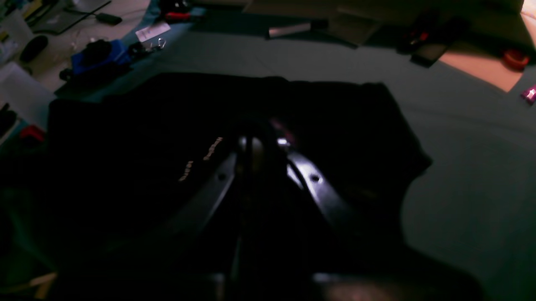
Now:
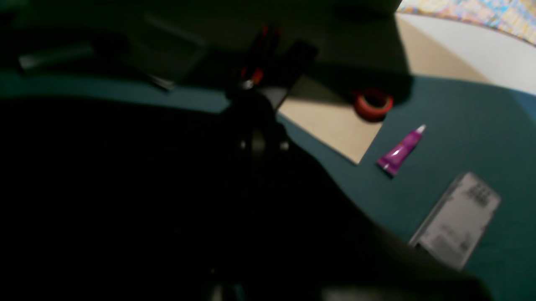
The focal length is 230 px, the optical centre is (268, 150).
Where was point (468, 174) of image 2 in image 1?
out of view
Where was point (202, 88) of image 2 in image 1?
[379, 45]
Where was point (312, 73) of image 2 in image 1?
[464, 38]
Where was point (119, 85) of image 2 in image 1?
[325, 43]
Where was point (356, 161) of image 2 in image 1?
[506, 91]
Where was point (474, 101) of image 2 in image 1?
out of view
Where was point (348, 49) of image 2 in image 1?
[496, 24]
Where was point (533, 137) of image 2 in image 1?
out of view
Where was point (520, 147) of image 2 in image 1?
out of view
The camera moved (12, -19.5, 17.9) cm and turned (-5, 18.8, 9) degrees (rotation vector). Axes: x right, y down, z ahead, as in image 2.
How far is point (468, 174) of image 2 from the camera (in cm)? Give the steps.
In image 1: out of view, so can't triangulate
Depth by eye: about 25.6 cm
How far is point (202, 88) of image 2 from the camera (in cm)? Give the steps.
In image 1: (379, 45)
Lens distortion: small
Without the rotation = (379, 45) rotated by (5, -18.8, -9) degrees = (281, 20)
Shift in x = 281 - 202 = 79 px
Pixels from centre = 281 - 268 = 13 px
Depth = (focal length * move right - pixels from centre * move ahead) / shift = (230 * 12 - 13 * 17.9) / 79 = (2760 - 232.7) / 79 = 2527.3 / 79 = 32.0 cm
